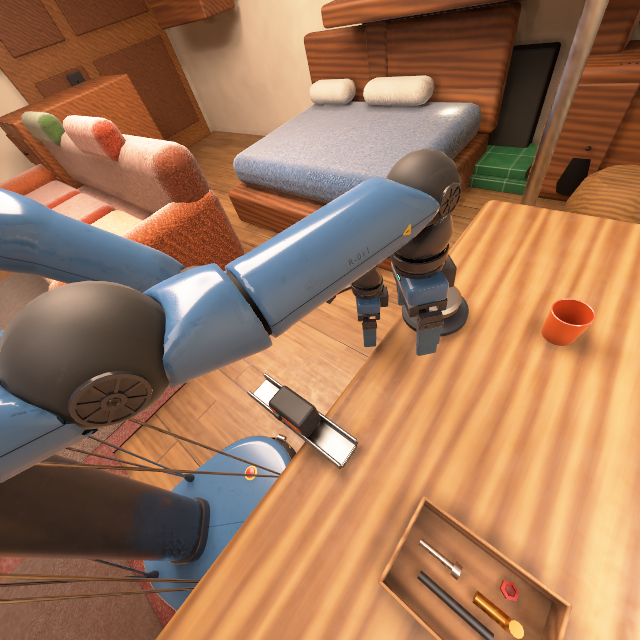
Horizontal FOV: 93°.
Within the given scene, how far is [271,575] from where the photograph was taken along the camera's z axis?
0.483 m

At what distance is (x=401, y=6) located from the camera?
5.813 feet

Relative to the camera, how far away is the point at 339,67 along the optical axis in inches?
99.32

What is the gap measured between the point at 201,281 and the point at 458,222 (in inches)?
88.81

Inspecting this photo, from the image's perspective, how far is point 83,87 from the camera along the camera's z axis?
280.6 centimetres

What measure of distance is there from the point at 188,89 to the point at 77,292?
527.5 centimetres

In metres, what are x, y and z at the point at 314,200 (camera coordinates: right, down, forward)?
(-0.039, -0.852, 2.158)

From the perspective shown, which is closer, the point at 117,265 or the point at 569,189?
the point at 117,265

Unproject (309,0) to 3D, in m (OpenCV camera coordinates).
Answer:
(-0.089, -2.695, 2.551)

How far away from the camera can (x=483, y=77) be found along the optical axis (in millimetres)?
1984

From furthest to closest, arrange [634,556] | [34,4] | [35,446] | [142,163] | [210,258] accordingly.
1. [34,4]
2. [210,258]
3. [142,163]
4. [634,556]
5. [35,446]

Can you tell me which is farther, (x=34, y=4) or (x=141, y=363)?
(x=34, y=4)

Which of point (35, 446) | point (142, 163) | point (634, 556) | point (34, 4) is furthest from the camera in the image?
point (34, 4)

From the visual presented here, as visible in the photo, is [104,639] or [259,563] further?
[104,639]

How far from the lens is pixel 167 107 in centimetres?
398.5

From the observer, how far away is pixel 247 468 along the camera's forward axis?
1.098 meters

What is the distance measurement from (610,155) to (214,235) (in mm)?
2286

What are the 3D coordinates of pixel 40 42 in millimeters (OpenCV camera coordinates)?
(-2748, -2728, 2974)

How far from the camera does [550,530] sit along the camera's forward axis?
44.6 centimetres

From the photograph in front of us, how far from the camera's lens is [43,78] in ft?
10.151

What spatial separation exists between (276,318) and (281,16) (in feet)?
12.474

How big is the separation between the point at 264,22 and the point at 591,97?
2939 millimetres

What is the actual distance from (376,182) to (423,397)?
464 mm
